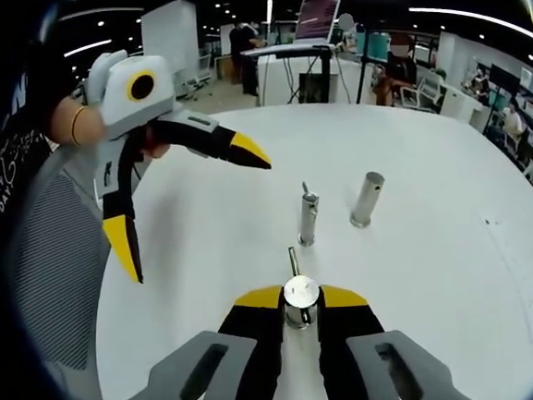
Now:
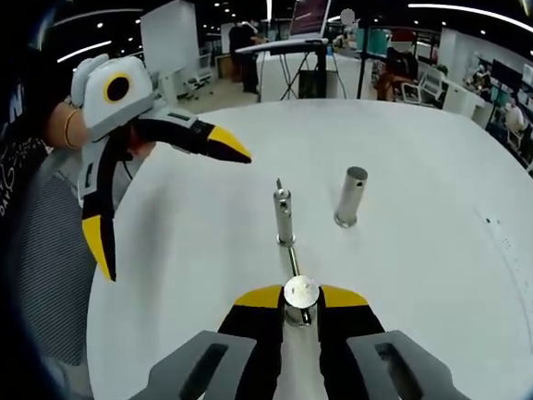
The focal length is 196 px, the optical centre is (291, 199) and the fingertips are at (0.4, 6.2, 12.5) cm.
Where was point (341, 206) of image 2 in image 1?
[357, 208]
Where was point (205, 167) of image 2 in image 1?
[218, 170]
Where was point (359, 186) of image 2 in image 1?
[377, 190]
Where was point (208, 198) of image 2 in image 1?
[224, 201]
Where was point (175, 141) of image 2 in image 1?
[194, 145]
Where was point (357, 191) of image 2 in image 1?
[374, 195]
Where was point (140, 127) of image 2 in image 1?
[157, 128]
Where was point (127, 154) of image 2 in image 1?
[139, 155]
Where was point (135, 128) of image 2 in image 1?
[152, 129]
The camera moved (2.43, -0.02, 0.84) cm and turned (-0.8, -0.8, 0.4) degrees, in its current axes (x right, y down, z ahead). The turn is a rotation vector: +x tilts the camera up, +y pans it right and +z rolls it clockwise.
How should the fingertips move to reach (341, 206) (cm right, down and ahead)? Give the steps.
Match in image 1: (357, 208)
Lens distortion: too large to triangulate
Depth by eye: about 19.4 cm
Right of the camera: about 5.1 cm
Down from the camera: about 0.7 cm
From the fingertips = (right, down, depth) - fingertips = (5.1, 0.7, 19.4) - (0.4, 6.2, 12.5) = (4.7, -5.5, 6.9) cm
Between the fingers? no
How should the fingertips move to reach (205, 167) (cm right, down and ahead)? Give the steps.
Match in image 1: (218, 170)
Lens distortion: too large to triangulate
Depth by eye: about 28.5 cm
Right of the camera: about -13.5 cm
Down from the camera: about -5.1 cm
From the fingertips = (right, down, depth) - fingertips = (-13.5, -5.1, 28.5) - (0.4, 6.2, 12.5) = (-13.9, -11.3, 16.0) cm
Between the fingers? no
